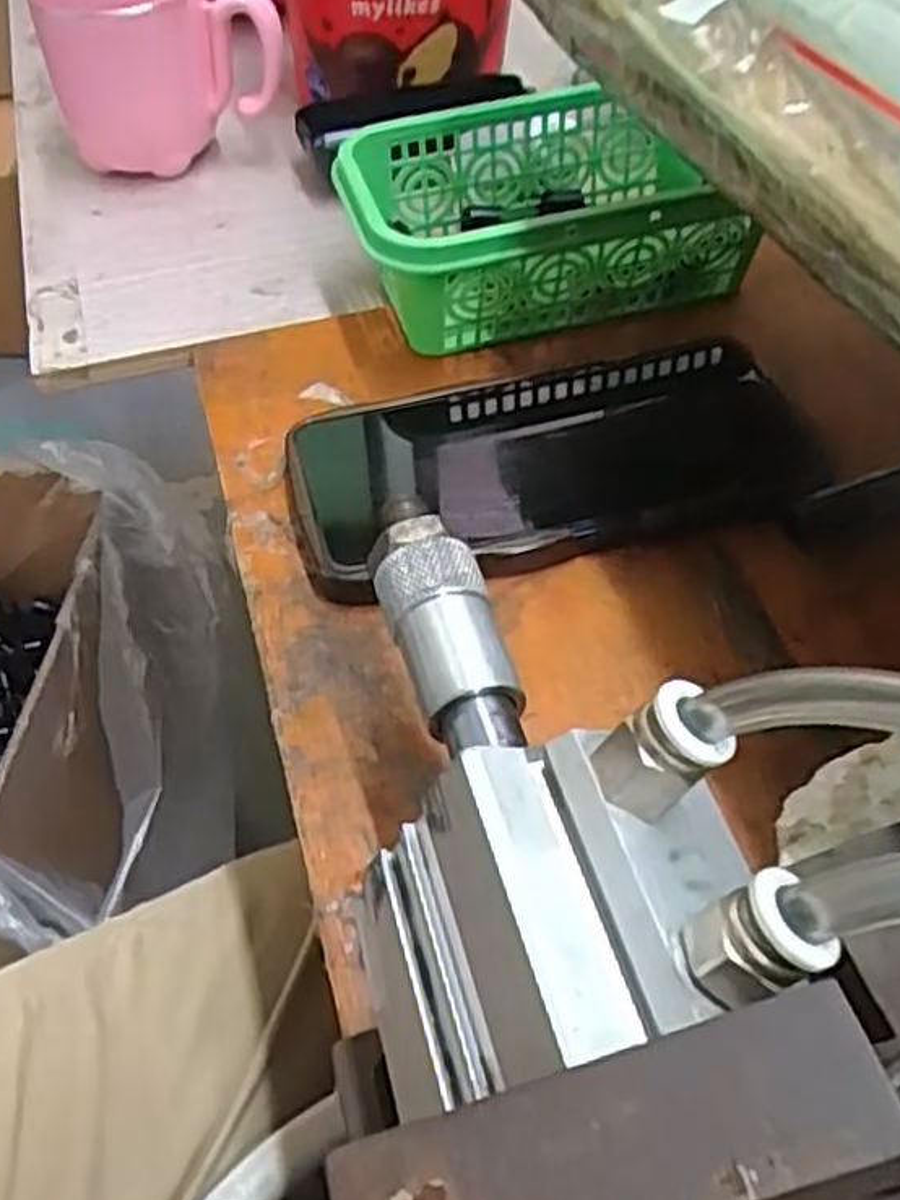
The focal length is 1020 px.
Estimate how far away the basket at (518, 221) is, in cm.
39.7
